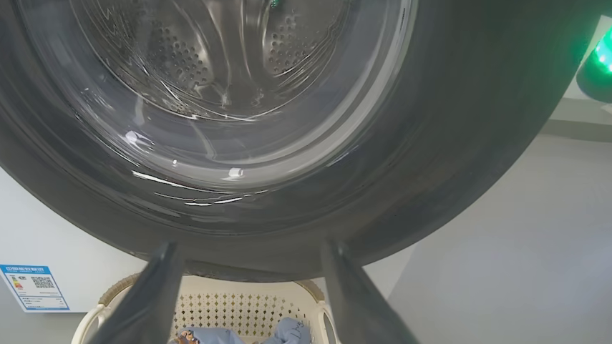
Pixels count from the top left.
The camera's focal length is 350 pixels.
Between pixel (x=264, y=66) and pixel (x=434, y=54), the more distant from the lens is pixel (x=264, y=66).
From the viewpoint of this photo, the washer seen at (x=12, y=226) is 0.370 metres away.
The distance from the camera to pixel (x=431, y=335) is 0.581 metres.
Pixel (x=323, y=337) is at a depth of 0.414 metres.
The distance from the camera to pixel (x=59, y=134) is 0.304 metres.
